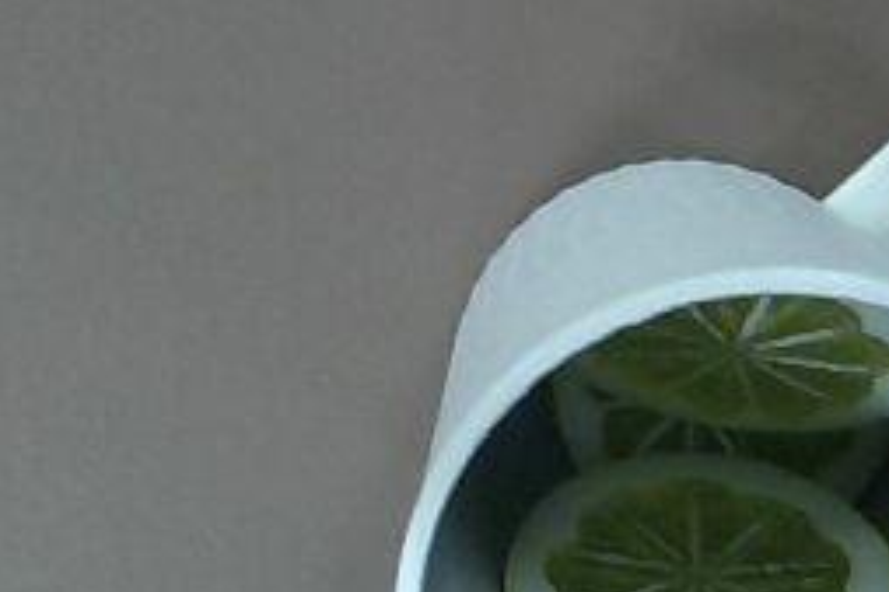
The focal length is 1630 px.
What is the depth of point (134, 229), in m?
0.276
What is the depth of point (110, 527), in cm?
28.3
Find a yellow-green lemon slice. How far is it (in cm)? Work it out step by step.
Location: (600, 425)
Edges: (553, 412), (877, 469)
Apparent size = sqrt((877 - 553)**2 + (469 - 412)**2) = 329 px
Actual size ~ 5.4 cm
Distance = focal length * actual size / apparent size = 1630 * 5.4 / 329 = 26.8 cm
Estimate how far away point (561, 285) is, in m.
0.204
